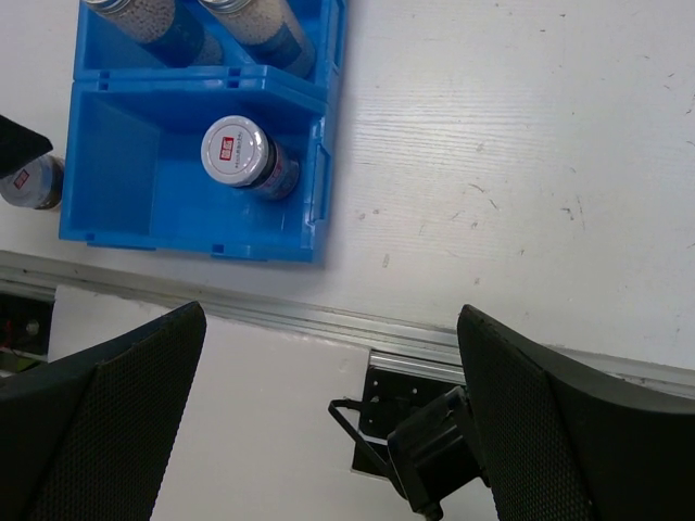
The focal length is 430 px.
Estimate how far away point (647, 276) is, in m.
0.381
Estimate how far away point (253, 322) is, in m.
0.475
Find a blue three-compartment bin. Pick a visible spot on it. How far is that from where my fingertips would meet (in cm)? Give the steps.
Where the fingertips would meet: at (329, 314), depth ≈ 14.9 cm
Blue three-compartment bin: at (138, 192), depth ≈ 48.0 cm
Forward = object depth − fingertip depth = 48.0 − 14.9 = 33.1 cm
Right of the fingertips ≈ -23.1 cm
Down from the fingertips ≈ -10.1 cm
Straight-line distance = √(forward² + right² + down²) = √(33.1² + (-23.1)² + (-10.1)²) = 41.6 cm
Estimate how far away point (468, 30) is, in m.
0.420
